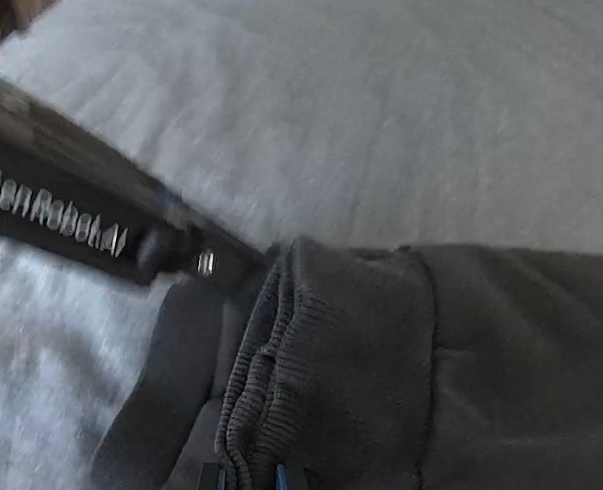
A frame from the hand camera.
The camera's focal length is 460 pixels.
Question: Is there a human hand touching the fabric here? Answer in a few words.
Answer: No, there isn't.

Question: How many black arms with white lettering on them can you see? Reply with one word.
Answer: One

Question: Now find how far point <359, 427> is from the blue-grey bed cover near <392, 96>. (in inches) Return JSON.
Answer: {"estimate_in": 11.8}

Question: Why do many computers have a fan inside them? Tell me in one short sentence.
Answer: The fan moves air to keep the parts from overheating.

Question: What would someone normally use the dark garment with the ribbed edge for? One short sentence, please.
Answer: It is worn to keep the body warm.

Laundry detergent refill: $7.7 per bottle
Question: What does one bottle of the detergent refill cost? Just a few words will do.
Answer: $7.7 per bottle

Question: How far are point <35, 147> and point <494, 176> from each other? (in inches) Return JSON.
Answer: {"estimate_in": 11.5}

